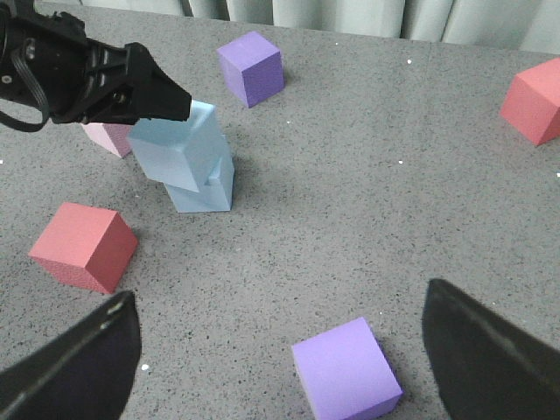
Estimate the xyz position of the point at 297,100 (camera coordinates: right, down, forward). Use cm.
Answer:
(2.7, -13.3, 57.4)

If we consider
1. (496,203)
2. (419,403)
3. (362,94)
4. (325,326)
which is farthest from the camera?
(362,94)

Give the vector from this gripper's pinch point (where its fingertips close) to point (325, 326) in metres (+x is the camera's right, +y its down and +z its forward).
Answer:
(0.040, 0.083, 0.276)

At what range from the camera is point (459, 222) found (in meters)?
0.444

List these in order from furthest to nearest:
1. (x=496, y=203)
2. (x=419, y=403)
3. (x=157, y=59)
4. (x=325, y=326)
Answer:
(x=157, y=59) → (x=496, y=203) → (x=325, y=326) → (x=419, y=403)

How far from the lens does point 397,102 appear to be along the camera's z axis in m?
0.554

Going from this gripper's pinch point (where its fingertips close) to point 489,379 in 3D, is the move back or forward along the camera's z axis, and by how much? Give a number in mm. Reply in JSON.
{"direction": "back", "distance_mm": 32}

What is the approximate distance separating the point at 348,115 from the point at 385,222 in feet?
0.538

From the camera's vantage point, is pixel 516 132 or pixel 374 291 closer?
pixel 374 291

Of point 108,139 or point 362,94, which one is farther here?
point 362,94

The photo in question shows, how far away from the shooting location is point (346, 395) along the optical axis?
30.2cm

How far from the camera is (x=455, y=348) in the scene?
0.098 m

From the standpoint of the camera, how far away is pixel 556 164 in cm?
47.6

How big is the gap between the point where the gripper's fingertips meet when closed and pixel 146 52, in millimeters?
248

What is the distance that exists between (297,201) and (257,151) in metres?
0.091

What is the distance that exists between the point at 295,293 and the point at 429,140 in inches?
9.80

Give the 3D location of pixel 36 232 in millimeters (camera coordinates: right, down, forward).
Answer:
(-268, 36, 483)

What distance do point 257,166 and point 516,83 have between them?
0.304 metres

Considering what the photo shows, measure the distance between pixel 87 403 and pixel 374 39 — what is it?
639 mm

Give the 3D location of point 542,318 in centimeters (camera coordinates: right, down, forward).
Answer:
(23.2, 10.3, 38.0)

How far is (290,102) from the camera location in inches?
22.55

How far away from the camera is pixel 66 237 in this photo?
1.317 ft

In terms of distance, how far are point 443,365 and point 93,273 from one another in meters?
0.358

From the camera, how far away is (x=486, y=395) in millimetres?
86

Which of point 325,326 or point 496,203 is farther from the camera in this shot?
point 496,203

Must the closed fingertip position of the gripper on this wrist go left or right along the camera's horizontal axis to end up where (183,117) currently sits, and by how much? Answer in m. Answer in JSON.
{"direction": "left", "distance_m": 0.081}

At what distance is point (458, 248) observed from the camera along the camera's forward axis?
0.427 meters
